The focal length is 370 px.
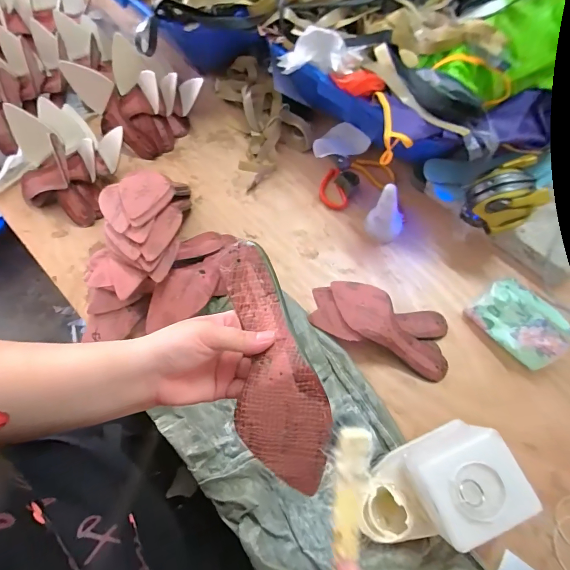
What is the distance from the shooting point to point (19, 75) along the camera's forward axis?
835 mm

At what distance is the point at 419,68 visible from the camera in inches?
23.95

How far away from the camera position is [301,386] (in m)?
0.297

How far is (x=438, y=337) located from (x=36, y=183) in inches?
31.97

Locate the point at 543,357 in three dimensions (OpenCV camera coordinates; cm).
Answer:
(40.4, 11.4, 57.9)

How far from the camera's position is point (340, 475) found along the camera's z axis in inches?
10.03

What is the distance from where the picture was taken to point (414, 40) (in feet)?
2.093

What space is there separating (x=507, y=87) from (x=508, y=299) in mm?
345

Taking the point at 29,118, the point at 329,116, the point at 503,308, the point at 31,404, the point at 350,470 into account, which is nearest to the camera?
the point at 350,470

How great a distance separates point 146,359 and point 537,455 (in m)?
0.584

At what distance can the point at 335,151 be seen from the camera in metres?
0.760

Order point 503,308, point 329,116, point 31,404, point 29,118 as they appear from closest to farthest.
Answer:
point 31,404, point 503,308, point 29,118, point 329,116

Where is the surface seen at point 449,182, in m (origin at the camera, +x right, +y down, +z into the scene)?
(0.312, -0.195, 0.704)

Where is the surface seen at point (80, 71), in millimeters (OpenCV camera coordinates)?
(-412, -430, 747)

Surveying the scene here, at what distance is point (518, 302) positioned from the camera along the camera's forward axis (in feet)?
1.890

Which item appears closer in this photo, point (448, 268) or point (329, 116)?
point (448, 268)

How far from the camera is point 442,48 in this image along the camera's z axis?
1.947 feet

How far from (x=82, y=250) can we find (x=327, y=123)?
0.591 metres

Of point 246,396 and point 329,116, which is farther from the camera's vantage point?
point 329,116

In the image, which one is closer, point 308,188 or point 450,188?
point 450,188

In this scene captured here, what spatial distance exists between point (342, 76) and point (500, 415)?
608 mm

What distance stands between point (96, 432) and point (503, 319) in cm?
67.0

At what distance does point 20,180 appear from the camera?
0.771 m
